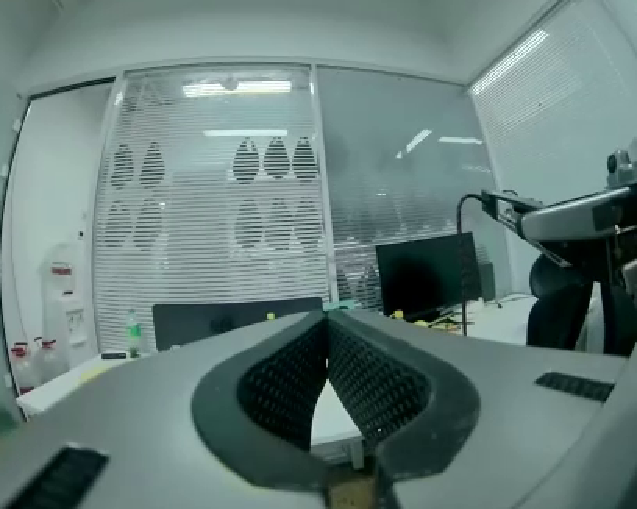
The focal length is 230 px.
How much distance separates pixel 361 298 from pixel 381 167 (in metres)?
0.728

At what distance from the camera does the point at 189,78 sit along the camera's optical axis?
3.379 ft

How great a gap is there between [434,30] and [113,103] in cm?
258.4

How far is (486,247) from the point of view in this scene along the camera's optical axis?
136.2cm

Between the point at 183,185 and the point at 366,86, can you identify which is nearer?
the point at 183,185

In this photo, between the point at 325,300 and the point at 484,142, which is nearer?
the point at 325,300

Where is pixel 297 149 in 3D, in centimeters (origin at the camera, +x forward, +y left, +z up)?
(117.2, 11.6, 56.2)

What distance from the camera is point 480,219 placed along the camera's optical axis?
136.2 centimetres

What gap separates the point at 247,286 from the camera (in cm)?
112.3

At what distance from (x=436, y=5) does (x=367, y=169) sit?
2018 mm

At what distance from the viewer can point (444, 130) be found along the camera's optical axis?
1.339 m

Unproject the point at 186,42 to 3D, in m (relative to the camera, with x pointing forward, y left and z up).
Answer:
(0.974, 0.853, 1.267)

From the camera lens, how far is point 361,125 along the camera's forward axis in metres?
1.222

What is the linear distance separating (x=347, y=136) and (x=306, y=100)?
0.330 metres

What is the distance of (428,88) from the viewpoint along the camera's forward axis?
52.24 inches

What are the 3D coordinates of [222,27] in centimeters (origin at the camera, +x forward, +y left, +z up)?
(101.5, 65.1, 143.3)

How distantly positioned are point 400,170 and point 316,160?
1.650 feet

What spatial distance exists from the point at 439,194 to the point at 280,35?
1.476 metres

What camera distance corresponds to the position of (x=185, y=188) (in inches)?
41.88

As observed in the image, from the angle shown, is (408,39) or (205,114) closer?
(205,114)

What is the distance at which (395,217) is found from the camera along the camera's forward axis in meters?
1.255
